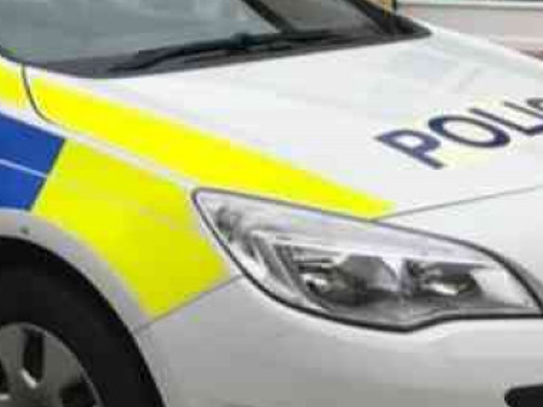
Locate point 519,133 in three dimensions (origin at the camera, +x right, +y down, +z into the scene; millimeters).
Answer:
(536, -152, 3530)

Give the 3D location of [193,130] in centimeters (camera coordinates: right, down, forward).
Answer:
(-16, -15, 336)

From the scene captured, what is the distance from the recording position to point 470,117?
359 centimetres

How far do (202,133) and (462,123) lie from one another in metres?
0.60

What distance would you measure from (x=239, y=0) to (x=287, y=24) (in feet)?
0.54

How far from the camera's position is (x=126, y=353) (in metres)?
3.26

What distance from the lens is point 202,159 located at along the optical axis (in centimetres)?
326

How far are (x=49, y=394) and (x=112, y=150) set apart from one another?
0.55 m

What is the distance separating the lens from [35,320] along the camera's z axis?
136 inches

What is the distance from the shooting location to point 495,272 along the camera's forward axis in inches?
120

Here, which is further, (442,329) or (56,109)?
(56,109)

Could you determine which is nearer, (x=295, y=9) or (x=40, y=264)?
(x=40, y=264)

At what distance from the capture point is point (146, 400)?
324 centimetres

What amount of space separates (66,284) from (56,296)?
3cm

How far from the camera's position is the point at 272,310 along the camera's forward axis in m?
3.03

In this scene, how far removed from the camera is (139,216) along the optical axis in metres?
3.24

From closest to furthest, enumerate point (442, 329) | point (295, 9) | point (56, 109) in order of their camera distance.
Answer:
point (442, 329), point (56, 109), point (295, 9)

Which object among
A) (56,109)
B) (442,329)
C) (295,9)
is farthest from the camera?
(295,9)

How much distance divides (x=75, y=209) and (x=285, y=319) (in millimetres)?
581

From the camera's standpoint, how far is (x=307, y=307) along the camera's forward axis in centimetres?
302

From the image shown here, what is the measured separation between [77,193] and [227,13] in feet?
3.54

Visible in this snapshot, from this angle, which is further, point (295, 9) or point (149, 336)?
point (295, 9)

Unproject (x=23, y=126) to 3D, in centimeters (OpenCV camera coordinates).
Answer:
(-56, -17, 355)
